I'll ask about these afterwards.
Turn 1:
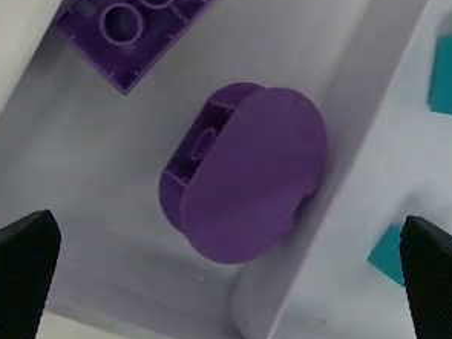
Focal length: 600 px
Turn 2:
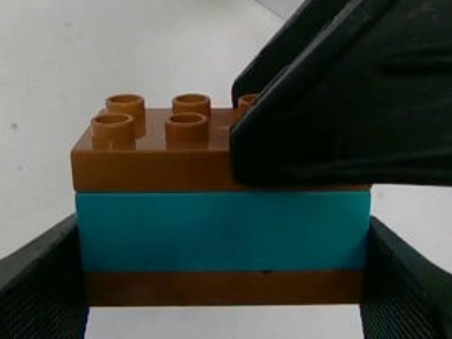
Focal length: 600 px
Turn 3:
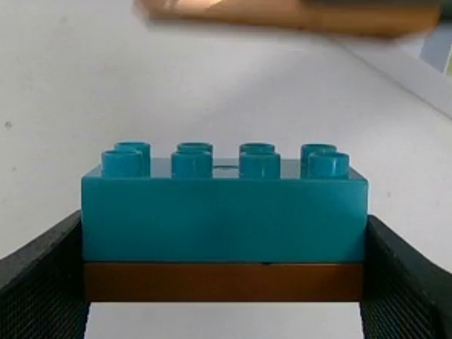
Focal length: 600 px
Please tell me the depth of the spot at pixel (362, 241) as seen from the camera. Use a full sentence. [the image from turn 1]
Measured from the camera, the spot at pixel (362, 241) is 25.0 centimetres away.
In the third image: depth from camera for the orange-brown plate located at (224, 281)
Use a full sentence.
From the look of it, the orange-brown plate located at (224, 281) is 13.6 centimetres from the camera.
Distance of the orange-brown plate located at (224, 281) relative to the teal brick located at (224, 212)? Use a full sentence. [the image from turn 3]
The distance from the teal brick located at (224, 212) to the orange-brown plate located at (224, 281) is 1.6 centimetres.
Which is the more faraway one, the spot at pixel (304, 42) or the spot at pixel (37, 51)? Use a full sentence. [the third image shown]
As for the spot at pixel (304, 42) and the spot at pixel (37, 51), the farther away is the spot at pixel (304, 42).
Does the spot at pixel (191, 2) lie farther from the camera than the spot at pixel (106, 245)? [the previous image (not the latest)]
yes
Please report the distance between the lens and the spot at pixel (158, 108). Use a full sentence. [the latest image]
From where the picture was taken, the spot at pixel (158, 108) is about 34.2 centimetres away.
